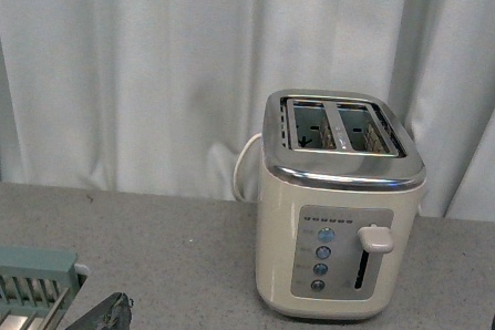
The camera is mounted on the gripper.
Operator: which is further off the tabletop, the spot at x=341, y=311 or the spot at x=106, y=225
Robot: The spot at x=341, y=311.
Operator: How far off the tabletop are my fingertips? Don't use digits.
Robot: Twenty-eight centimetres.
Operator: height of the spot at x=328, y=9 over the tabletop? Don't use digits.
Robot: Twenty-eight centimetres.
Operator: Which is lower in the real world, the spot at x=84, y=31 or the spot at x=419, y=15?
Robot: The spot at x=84, y=31.
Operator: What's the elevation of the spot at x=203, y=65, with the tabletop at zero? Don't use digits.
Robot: Twenty centimetres.
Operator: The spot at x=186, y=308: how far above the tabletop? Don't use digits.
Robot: Zero centimetres.
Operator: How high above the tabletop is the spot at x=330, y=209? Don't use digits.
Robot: Fifteen centimetres.
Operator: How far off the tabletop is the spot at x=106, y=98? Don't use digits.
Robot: Fifteen centimetres.
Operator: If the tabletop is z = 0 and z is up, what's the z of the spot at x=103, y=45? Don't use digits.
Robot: Twenty-two centimetres.
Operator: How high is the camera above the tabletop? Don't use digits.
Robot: Thirty-five centimetres.
